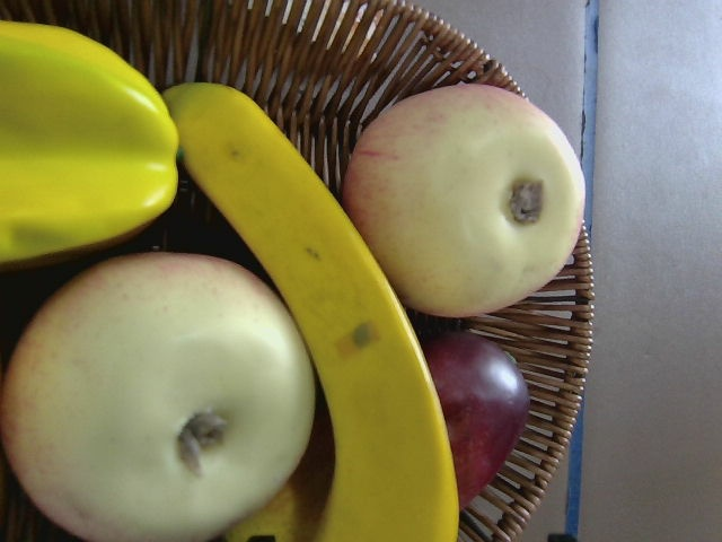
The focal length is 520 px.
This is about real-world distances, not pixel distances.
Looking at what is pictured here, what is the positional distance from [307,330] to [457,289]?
5.1 centimetres

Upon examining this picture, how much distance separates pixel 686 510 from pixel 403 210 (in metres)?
0.32

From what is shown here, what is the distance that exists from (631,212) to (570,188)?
0.540ft

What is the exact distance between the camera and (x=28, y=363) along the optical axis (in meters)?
0.12

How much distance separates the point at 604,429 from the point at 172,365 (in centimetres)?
26.3

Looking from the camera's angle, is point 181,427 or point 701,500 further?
point 701,500

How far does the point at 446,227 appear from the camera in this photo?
155 millimetres

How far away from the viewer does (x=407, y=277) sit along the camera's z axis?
0.548 feet

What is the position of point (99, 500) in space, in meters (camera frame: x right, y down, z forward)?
(-0.058, 0.052, 0.116)

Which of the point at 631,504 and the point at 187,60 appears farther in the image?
the point at 631,504

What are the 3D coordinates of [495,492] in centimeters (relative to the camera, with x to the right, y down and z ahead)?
(5.6, 9.4, 22.0)

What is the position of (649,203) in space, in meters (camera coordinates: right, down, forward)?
(0.170, -0.039, 0.309)

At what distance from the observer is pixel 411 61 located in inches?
7.87

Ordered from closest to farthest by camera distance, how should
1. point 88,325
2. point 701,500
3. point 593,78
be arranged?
point 88,325, point 593,78, point 701,500

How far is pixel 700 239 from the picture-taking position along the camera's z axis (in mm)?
331

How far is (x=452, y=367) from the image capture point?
0.18 m

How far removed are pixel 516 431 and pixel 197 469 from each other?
0.11 meters

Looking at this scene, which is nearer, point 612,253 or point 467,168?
point 467,168

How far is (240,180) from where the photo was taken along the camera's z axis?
0.15 meters

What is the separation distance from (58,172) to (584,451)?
0.29 m

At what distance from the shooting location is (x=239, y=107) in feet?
0.52

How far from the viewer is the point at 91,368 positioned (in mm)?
116

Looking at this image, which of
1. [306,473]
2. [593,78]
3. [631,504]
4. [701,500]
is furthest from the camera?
[701,500]
